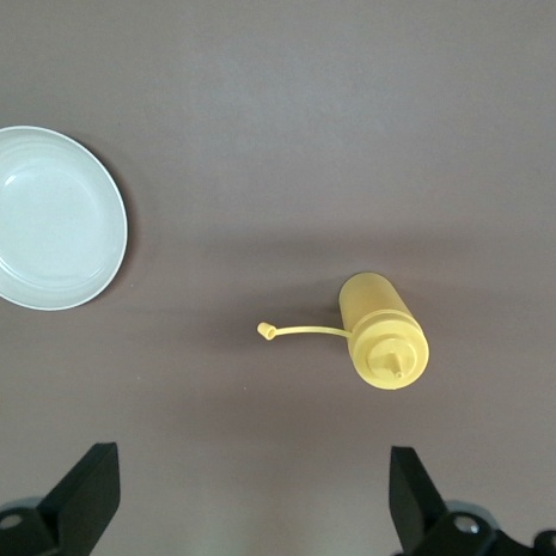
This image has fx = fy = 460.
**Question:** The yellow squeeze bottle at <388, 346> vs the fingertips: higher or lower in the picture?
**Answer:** Higher.

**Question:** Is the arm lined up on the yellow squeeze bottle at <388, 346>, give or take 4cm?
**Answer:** No.

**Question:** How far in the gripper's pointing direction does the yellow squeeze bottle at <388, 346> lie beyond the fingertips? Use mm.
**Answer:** 177mm.

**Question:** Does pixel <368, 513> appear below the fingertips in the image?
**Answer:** Yes.

